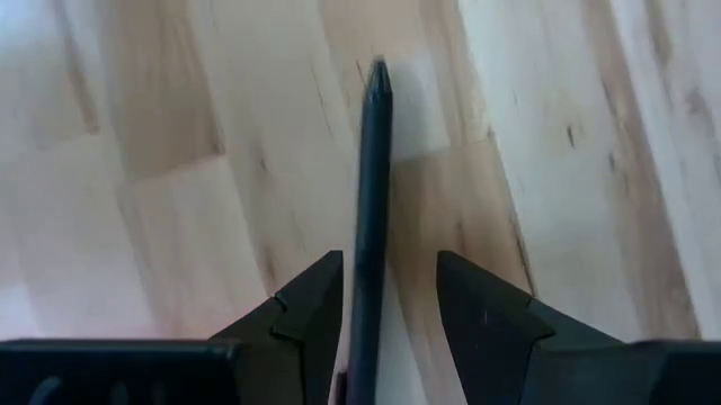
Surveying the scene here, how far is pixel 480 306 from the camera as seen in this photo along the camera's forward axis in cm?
7.8

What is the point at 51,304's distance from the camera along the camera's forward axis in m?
0.14

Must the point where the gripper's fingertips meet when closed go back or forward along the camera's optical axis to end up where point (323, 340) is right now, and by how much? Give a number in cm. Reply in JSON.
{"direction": "back", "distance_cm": 3.5}

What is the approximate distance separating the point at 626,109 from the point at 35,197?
21.1cm

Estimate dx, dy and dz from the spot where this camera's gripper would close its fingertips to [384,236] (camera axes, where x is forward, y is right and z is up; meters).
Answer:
(0.008, -0.003, 0.009)

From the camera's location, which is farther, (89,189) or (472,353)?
(89,189)

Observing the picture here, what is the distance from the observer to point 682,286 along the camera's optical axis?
0.11 meters

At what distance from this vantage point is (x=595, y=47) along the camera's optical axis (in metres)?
0.11

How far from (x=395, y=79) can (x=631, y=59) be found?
74 mm

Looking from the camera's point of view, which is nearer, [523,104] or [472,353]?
[472,353]

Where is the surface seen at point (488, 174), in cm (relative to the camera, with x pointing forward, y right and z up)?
(11.9, 4.1, 1.0)

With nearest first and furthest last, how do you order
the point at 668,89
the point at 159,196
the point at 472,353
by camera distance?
the point at 472,353
the point at 668,89
the point at 159,196

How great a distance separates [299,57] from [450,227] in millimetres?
77

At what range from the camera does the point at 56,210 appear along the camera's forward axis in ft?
0.45

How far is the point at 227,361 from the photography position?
0.04 meters

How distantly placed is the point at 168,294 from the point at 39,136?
3.07 inches

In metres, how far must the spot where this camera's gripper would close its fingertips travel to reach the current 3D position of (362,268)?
0.01

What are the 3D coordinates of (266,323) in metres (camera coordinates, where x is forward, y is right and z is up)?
(0.062, -0.017, -0.020)

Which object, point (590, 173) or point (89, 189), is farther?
point (89, 189)

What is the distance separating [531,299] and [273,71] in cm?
10.6

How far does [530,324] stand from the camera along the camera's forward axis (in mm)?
64

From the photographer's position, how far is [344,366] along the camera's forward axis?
0.408 feet

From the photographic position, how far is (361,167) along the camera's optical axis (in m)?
0.12

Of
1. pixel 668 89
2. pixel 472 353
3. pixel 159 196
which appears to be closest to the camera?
pixel 472 353

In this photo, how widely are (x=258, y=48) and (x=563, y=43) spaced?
3.97 inches

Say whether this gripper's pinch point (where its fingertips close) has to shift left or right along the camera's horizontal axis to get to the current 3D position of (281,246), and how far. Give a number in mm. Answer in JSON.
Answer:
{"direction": "left", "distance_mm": 39}

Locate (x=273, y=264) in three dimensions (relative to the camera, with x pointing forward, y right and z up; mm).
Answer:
(128, -32, -21)
